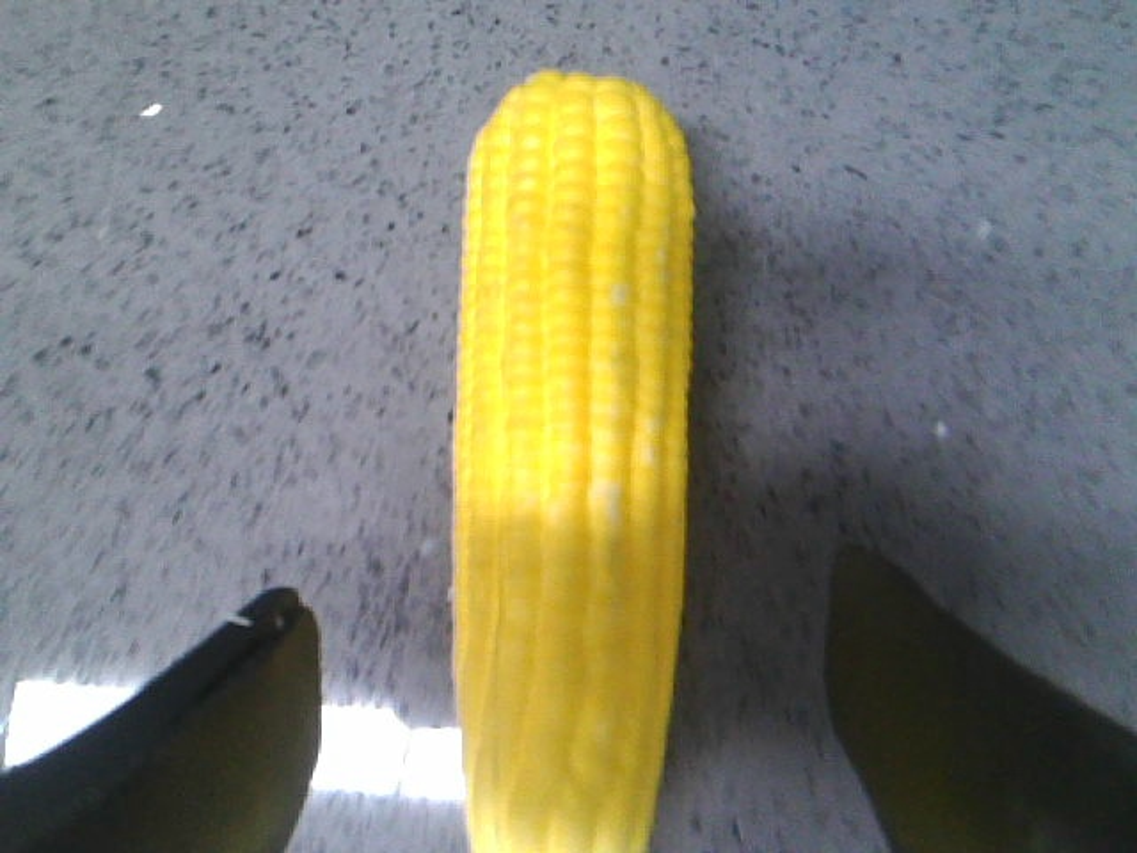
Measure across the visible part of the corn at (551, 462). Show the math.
Actual size ≈ 4.6 cm
Edge pixels: (456, 460), (685, 467)
Size in pixels = sqrt((685 - 456)^2 + (467 - 460)^2) = 229 px
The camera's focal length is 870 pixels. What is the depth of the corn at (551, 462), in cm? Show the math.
Depth = focal length * actual size / size in pixels = 870 * 4.6 / 229 = 17.5 cm
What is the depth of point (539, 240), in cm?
16.8
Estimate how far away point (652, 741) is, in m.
0.165
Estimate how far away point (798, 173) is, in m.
0.221
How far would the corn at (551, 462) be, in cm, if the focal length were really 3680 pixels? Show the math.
Depth = focal length * actual size / size in pixels = 3680 * 4.6 / 229 = 73.9 cm
